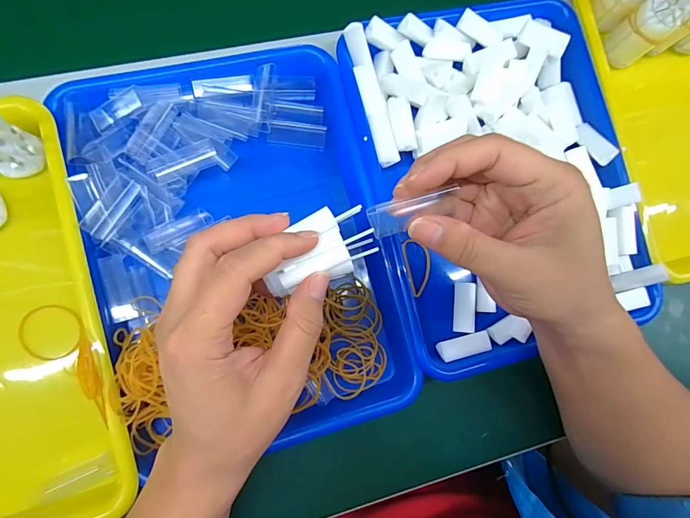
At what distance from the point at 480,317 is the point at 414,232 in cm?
17.4

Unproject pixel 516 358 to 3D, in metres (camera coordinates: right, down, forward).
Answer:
(0.150, 0.086, 0.325)

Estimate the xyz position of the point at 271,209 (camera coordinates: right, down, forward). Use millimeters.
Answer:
(-68, -46, 355)

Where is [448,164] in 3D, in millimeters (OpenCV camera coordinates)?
(56, -51, 205)

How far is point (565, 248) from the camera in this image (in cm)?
21.2

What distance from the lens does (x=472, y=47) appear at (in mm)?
378

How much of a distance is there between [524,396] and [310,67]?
361 millimetres

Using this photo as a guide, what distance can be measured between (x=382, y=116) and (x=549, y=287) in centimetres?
21.1

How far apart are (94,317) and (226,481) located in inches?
6.48

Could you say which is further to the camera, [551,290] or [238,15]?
[238,15]

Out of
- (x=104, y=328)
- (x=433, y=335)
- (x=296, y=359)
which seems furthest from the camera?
(x=433, y=335)

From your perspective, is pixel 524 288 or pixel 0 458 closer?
pixel 524 288

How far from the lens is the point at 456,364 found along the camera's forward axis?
0.33 m

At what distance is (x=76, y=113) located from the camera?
0.30 meters

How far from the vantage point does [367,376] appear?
1.105 feet

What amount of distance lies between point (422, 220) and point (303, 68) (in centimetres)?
21.4

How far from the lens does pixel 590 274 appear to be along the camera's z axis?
0.736 ft

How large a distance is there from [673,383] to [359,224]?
278mm

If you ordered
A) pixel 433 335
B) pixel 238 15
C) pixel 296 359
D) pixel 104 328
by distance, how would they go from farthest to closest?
pixel 238 15
pixel 433 335
pixel 104 328
pixel 296 359

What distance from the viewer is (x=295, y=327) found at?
0.709ft

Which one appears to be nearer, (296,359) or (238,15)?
(296,359)

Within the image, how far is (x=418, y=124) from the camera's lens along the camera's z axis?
0.35 m

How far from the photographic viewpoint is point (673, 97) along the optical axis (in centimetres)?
51.0
